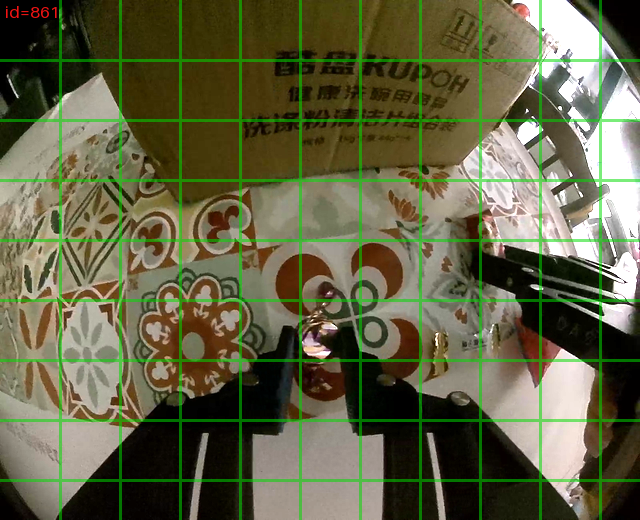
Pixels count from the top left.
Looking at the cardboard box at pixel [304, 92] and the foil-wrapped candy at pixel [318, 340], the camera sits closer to the cardboard box.
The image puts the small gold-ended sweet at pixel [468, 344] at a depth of 13 cm.
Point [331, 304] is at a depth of 14 cm.
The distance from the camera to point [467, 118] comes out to 12 cm.
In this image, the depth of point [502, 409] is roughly 12 cm.
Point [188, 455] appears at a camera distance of 5 cm.
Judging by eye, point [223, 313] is 13 cm from the camera.
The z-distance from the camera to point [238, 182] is 14 cm.
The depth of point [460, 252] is 16 cm.
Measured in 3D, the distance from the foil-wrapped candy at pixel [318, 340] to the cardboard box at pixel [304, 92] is 12 cm.
